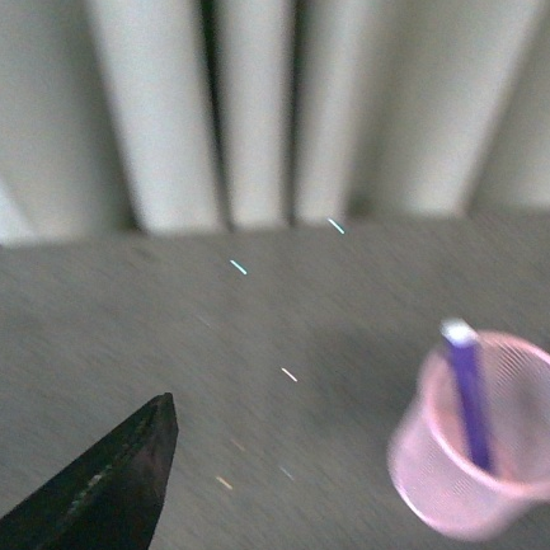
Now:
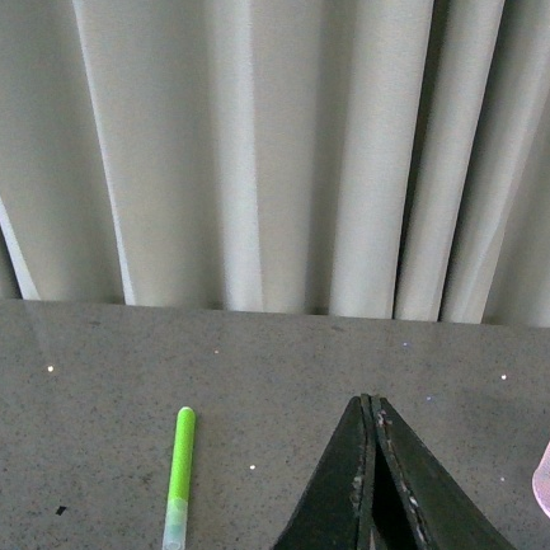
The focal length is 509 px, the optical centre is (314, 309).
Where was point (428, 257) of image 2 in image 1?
[255, 145]
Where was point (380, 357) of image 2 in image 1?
[204, 294]
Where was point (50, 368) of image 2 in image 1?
out of view
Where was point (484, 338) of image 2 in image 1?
[343, 245]
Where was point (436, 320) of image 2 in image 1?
[285, 218]
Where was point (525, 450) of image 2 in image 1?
[386, 410]
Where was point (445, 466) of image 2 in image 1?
[283, 457]
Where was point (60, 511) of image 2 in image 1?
out of view
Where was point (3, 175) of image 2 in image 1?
out of view
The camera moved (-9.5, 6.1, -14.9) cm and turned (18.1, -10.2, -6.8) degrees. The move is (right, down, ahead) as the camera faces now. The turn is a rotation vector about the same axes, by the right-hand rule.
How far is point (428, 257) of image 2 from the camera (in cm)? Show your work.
Match in image 1: (255, 145)
Lens distortion: small
With the camera's turn undone = (255, 145) rotated by (-18.1, 10.2, 6.8) degrees = (357, 311)
Disparity in x = 357 - 428 = -71 px
Pixels from centre = 357 - 314 = 43 px
Depth = (focal length × move right - pixels from centre × move ahead) / disparity = (509 × (-9.5) - 43 × (-14.9)) / (-71) = (-4835.5 - (-640.7)) / (-71) = -4194.8 / (-71) = 59.1 cm
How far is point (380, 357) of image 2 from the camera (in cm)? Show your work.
Match in image 1: (204, 294)
Lens distortion: small
With the camera's turn undone = (204, 294) rotated by (-18.1, 10.2, 6.8) degrees = (287, 449)
Disparity in x = 287 - 380 = -93 px
Pixels from centre = 287 - 314 = -27 px
Depth = (focal length × move right - pixels from centre × move ahead) / disparity = (509 × (-9.5) - (-27) × (-14.9)) / (-93) = (-4835.5 - 402.3) / (-93) = -5237.8 / (-93) = 56.3 cm
